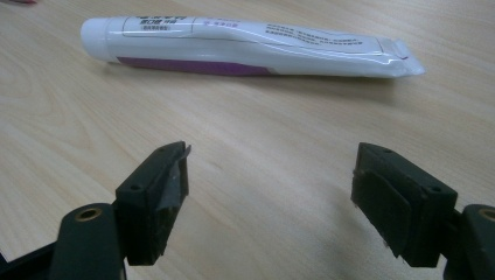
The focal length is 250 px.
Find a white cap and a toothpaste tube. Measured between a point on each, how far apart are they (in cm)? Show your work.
White cap: at (93, 29), depth ≈ 15.8 cm
Toothpaste tube: at (188, 43), depth ≈ 15.0 cm
Gap across the image ≈ 6.3 cm
Depth gap = 15.8 − 15.0 = 0.8 cm
Distance = √(gap across the image² + depth gap²) = √(6.3² + 0.8²) = 6.4 cm
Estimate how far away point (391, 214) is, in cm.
7.3
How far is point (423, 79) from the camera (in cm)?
14.7
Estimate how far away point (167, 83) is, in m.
0.169
